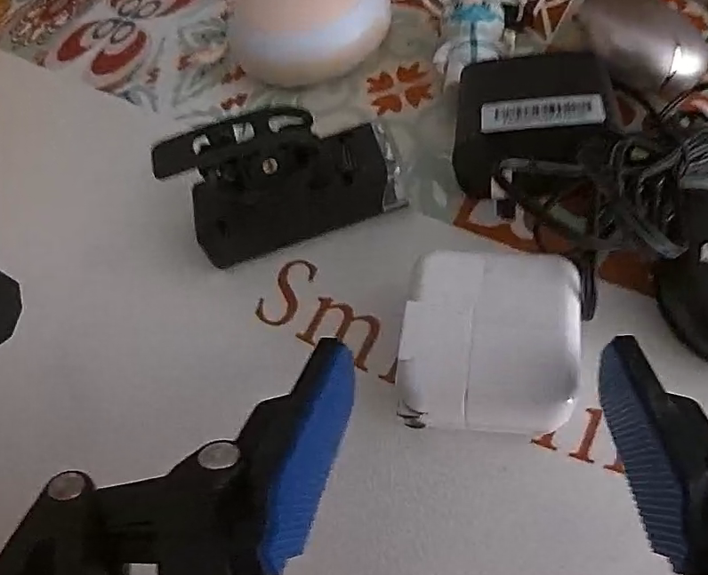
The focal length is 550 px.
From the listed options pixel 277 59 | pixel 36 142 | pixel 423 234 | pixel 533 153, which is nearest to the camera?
pixel 533 153

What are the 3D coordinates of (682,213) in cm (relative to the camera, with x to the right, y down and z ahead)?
(9.4, -2.0, 13.7)

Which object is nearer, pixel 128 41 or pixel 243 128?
pixel 243 128

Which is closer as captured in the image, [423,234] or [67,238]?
[423,234]

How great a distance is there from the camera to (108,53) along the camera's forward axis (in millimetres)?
266

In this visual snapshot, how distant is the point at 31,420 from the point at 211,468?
0.468 ft

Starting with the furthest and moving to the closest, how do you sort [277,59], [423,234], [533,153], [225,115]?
[225,115]
[277,59]
[423,234]
[533,153]

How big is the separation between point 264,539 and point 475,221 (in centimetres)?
13.0

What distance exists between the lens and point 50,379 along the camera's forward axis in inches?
7.28

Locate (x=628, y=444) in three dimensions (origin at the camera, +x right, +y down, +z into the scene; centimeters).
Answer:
(5.0, 3.2, 9.2)

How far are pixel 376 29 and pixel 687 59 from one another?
12.3cm

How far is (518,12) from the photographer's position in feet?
0.693

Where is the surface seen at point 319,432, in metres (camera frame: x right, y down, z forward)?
(-0.007, 0.027, 0.102)

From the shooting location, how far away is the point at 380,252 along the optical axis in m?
0.179

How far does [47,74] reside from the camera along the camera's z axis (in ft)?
0.897

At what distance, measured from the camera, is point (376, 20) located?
0.663 ft

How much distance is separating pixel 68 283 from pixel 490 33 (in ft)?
0.640

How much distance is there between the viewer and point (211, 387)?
171 millimetres

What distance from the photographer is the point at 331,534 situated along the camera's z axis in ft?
0.476

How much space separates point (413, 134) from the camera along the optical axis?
197 mm

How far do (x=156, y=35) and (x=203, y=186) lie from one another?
14.5 cm

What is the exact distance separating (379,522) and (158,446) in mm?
74
